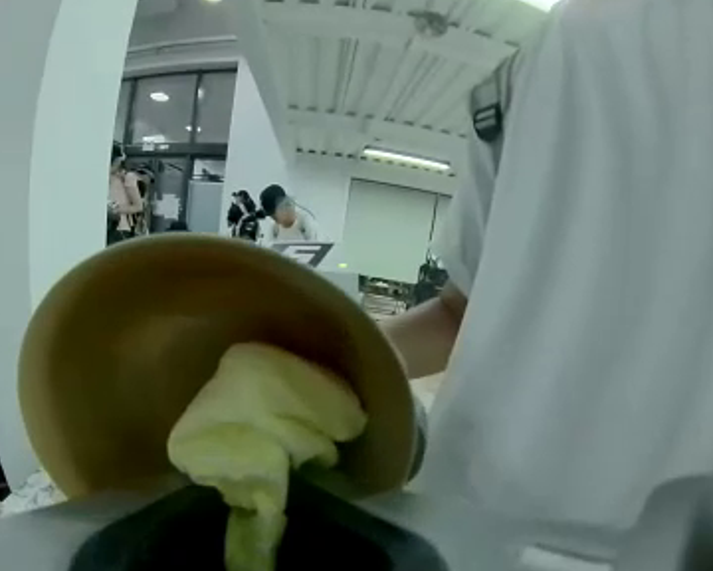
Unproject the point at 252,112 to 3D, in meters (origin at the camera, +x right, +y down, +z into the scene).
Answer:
(-1.528, -2.940, 4.478)

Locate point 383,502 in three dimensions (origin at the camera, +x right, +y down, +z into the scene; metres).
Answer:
(0.011, 0.059, 0.073)

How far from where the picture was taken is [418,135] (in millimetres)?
4015

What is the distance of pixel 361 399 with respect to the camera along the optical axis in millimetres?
109

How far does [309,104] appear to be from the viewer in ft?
10.76

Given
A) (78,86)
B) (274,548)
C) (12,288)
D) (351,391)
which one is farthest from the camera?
(78,86)

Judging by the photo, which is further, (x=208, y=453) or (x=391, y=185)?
(x=391, y=185)

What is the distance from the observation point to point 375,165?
195.99 inches

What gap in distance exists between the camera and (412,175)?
5.09m

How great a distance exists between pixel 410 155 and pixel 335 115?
1.53 meters

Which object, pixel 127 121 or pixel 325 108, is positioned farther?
pixel 127 121

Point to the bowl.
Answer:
(133, 355)

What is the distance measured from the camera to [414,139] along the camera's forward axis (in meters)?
4.14

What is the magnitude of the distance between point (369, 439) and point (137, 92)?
6.96 meters

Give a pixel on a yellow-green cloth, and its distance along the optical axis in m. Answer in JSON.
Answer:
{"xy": [260, 425], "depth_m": 0.084}

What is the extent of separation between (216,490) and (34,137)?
54.9 cm

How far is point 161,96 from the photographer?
14.470 feet

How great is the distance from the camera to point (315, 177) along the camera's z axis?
486.8 cm

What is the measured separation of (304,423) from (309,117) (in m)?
4.17
